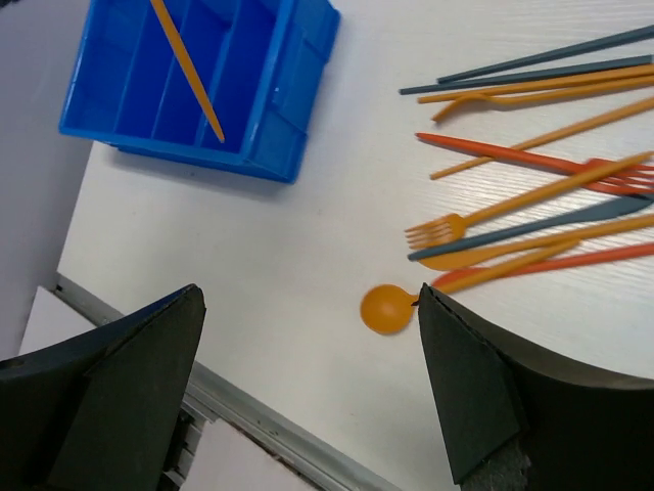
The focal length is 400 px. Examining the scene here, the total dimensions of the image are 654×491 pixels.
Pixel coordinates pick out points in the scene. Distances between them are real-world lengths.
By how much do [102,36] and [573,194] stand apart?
585mm

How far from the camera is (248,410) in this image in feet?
1.370

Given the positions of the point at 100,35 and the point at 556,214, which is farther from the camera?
the point at 100,35

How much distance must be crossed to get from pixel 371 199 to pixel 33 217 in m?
0.566

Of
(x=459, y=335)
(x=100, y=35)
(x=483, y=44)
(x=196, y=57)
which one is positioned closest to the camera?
(x=459, y=335)

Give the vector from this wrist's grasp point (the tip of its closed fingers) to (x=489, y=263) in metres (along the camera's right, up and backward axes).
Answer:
(0.134, 0.007, -0.165)

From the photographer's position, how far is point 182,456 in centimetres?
44.6

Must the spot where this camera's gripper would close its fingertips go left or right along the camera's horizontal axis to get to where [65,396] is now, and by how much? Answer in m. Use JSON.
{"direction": "left", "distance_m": 0.041}

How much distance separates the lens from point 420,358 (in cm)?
33.3

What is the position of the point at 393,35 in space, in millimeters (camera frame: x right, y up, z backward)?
(64, 208, -381)

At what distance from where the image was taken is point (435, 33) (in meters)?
0.360

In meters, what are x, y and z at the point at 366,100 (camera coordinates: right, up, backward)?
(0.038, 0.146, -0.387)

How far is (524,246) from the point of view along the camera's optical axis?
301 millimetres

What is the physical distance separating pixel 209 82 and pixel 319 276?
289 mm

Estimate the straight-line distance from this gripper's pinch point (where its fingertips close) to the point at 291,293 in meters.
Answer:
0.258

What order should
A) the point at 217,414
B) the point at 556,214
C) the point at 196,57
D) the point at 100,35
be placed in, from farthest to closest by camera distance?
1. the point at 100,35
2. the point at 196,57
3. the point at 217,414
4. the point at 556,214

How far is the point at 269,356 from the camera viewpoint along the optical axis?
16.12 inches

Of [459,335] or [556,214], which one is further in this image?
[556,214]

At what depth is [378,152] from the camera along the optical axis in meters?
0.374

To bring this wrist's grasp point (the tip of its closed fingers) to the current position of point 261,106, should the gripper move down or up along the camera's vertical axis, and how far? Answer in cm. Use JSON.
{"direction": "up", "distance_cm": 14.0}

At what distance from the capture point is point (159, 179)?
0.532 m

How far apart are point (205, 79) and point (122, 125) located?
12.0 centimetres

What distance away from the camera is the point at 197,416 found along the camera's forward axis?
0.445m

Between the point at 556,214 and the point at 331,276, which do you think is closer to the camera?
the point at 556,214

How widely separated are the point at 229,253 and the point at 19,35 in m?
0.451

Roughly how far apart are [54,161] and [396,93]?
0.560 m

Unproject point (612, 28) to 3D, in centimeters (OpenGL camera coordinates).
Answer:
(21.0, 16.4, -29.1)
